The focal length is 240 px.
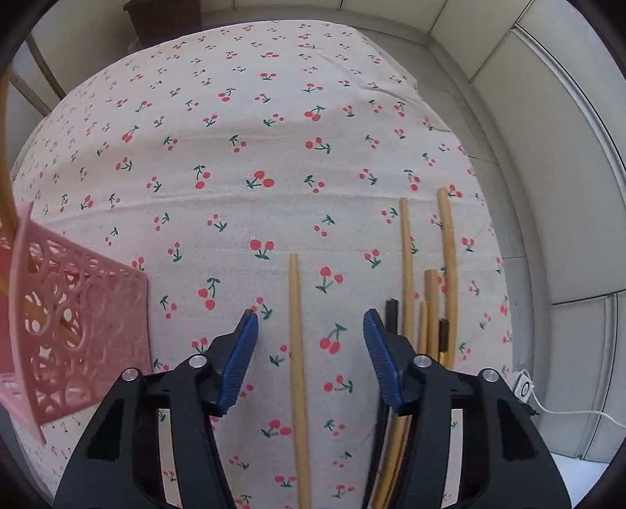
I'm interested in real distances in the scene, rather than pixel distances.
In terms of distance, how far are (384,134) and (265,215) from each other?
11.7 centimetres

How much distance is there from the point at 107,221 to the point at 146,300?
0.235 ft

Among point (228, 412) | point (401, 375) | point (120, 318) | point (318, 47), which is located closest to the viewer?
point (401, 375)

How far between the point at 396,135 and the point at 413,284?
0.400ft

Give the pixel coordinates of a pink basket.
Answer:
[78,333]

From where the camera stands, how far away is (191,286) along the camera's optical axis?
0.425 feet

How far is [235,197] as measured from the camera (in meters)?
0.145

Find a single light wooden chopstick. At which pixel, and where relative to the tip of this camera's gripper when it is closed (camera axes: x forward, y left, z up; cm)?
(297, 352), offset (-0.2, 0.8, -2.0)

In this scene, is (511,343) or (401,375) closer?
(401,375)

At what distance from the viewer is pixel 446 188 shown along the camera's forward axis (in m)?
0.171

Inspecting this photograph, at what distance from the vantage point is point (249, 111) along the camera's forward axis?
0.502ft

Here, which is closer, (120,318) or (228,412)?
(120,318)

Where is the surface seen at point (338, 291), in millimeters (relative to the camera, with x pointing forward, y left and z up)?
(140, -15, -21)

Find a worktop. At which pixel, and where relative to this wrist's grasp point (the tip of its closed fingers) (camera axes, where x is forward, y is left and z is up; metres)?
[274,118], offset (0.023, 0.028, 0.134)

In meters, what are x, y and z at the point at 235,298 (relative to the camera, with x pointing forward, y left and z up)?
(0.132, 0.045, -0.024)

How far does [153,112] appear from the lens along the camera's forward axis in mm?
145

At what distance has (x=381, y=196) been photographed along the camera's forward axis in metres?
0.159

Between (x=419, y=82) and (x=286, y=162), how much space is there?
786mm

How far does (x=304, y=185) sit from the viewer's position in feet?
0.498

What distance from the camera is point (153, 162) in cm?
14.0
